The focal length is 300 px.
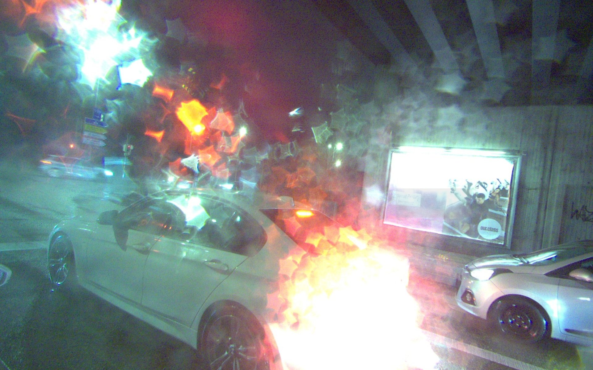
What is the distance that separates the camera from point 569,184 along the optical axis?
848 cm

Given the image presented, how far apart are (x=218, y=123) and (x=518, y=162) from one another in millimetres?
58170

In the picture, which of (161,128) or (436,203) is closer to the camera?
(436,203)

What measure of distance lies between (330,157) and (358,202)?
24.7 metres

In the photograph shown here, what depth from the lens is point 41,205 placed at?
949 centimetres

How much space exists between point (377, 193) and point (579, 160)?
18.5 feet

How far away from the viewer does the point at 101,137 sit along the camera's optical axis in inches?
982

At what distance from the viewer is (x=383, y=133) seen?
1111 cm

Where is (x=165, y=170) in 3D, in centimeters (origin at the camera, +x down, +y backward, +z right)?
(-395, -5431, -2355)

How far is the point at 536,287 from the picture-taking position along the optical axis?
12.6 ft

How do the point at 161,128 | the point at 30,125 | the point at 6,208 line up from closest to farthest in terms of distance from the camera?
the point at 6,208 → the point at 161,128 → the point at 30,125

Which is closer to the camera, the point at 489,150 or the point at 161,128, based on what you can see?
the point at 489,150

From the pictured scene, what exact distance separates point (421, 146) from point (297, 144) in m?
21.0

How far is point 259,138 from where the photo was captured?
29.1 m

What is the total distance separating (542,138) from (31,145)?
61.4 m

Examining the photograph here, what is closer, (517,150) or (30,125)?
(517,150)

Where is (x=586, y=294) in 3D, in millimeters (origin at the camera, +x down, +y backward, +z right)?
(1158, -3616, 3423)

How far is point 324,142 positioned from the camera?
117ft

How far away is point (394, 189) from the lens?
35.1 ft

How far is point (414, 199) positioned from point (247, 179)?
62455 millimetres

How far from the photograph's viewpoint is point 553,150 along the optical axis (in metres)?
8.75

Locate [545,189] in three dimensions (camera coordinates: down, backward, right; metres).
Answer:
(-0.10, -8.79, 7.15)

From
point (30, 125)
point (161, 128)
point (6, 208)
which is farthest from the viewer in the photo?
point (30, 125)
